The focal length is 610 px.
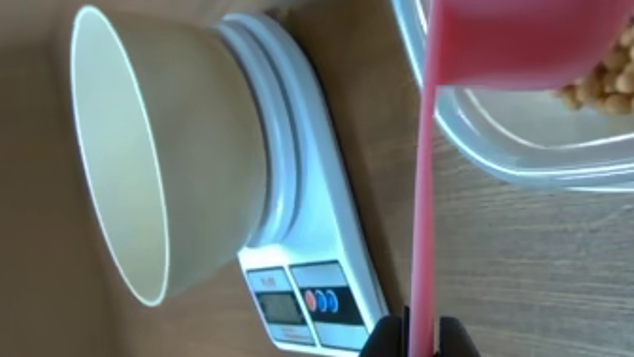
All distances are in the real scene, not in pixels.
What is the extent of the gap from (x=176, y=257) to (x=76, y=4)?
0.654 meters

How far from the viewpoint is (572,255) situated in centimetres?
22.3

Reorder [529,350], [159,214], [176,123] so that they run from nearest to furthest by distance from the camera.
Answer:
[529,350] < [176,123] < [159,214]

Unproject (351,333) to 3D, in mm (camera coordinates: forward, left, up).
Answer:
(356, -22, -87)

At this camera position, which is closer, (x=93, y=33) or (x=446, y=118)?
(x=446, y=118)

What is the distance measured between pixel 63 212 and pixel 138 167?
72.5 centimetres

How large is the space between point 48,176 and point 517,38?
3.610 feet

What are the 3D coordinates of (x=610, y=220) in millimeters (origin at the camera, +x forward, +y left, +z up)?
(204, -103, -15)

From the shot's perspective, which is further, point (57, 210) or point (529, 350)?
point (57, 210)

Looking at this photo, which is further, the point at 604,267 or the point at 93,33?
the point at 93,33

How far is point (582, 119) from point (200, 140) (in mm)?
195

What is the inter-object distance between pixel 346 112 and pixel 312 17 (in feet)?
0.193

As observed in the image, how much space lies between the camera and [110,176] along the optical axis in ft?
1.423

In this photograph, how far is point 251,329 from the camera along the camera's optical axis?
54.0 cm

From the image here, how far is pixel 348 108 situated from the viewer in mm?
334

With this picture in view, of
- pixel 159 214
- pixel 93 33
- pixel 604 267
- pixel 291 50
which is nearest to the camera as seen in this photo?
pixel 604 267

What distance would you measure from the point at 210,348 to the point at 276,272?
282 mm

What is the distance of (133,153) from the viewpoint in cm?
43.7

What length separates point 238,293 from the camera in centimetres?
54.8

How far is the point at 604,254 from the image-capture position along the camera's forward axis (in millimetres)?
210

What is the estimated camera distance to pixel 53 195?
1.097 meters

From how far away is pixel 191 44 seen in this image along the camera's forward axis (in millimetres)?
323

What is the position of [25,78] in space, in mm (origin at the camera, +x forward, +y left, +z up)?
(1094, 474, 170)
